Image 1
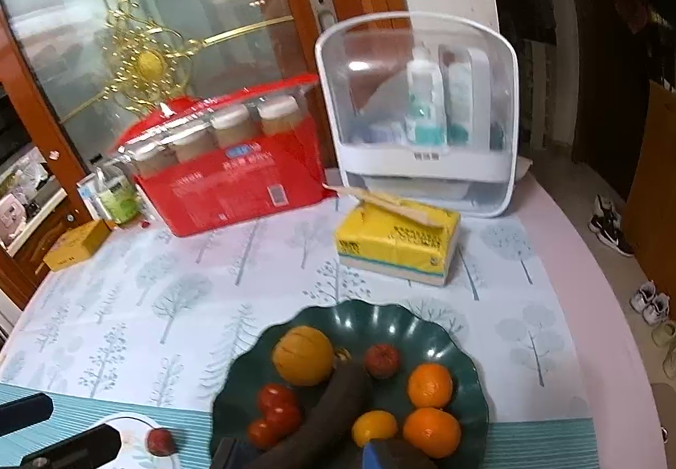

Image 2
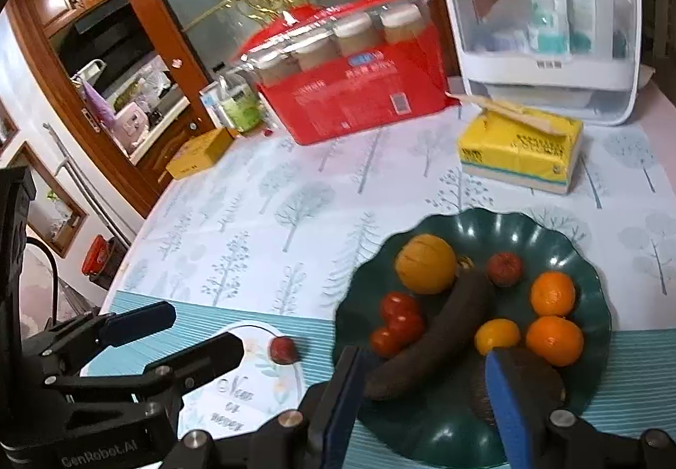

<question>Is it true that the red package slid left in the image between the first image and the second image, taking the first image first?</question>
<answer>No.</answer>
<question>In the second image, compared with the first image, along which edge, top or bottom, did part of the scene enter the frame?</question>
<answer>Bottom.</answer>
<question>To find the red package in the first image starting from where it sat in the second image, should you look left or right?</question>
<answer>Left.</answer>
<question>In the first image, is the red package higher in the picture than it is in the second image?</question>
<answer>No.</answer>
